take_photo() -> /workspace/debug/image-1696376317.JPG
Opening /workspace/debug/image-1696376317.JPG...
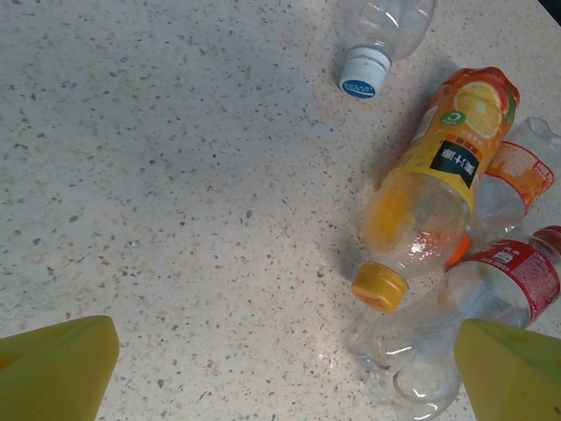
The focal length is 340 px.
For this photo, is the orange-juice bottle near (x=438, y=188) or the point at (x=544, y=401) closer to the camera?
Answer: When the orange-juice bottle near (x=438, y=188) and the point at (x=544, y=401) are compared by distance to the camera, the closer is the point at (x=544, y=401).
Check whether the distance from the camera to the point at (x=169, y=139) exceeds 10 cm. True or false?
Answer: True.
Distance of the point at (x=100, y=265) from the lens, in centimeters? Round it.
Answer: The depth at the point at (x=100, y=265) is 17 cm.
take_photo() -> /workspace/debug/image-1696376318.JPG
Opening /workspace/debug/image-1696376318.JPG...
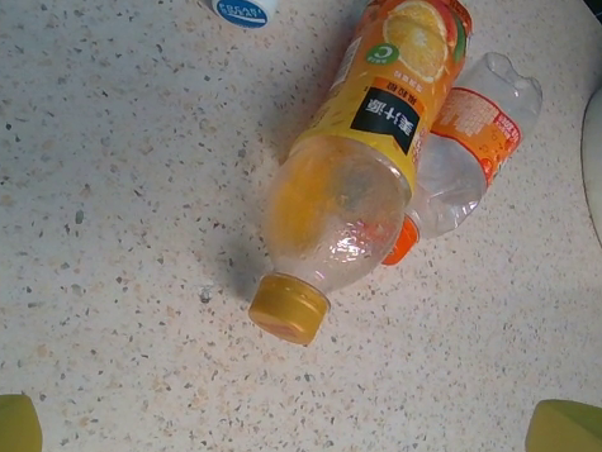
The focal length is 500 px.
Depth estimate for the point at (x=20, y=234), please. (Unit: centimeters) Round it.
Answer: The point at (x=20, y=234) is at a depth of 17 cm.
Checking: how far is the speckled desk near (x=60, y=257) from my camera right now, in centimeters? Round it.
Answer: The range from the camera to the speckled desk near (x=60, y=257) is 18 cm.
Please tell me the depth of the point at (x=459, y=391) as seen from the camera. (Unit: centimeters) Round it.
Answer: Relative to the camera, the point at (x=459, y=391) sits at a depth of 33 cm.
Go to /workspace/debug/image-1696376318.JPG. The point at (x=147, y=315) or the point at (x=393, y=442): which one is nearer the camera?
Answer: Looking at the point at (x=147, y=315) and the point at (x=393, y=442), what sits nearer the lens is the point at (x=147, y=315).
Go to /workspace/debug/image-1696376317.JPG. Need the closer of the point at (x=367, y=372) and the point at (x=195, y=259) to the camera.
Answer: Between the point at (x=367, y=372) and the point at (x=195, y=259), the one more in the foreground is the point at (x=195, y=259).
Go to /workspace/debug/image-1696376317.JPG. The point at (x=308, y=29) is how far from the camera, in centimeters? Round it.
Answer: The point at (x=308, y=29) is at a depth of 25 cm.
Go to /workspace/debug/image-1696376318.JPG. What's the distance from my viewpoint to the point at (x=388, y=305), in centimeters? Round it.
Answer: The point at (x=388, y=305) lies at roughly 30 cm from the camera.
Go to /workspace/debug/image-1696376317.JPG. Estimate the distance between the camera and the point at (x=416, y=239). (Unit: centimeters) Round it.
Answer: Looking through the camera, the point at (x=416, y=239) is about 21 cm away.
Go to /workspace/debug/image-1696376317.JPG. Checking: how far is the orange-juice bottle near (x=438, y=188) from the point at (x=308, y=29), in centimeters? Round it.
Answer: A straight line from the orange-juice bottle near (x=438, y=188) to the point at (x=308, y=29) would be 15 cm long.
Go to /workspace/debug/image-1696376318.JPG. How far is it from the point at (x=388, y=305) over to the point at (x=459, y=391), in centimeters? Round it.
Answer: The vector from the point at (x=388, y=305) to the point at (x=459, y=391) has a length of 9 cm.
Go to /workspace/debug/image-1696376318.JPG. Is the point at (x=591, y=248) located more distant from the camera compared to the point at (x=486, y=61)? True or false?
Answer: True.
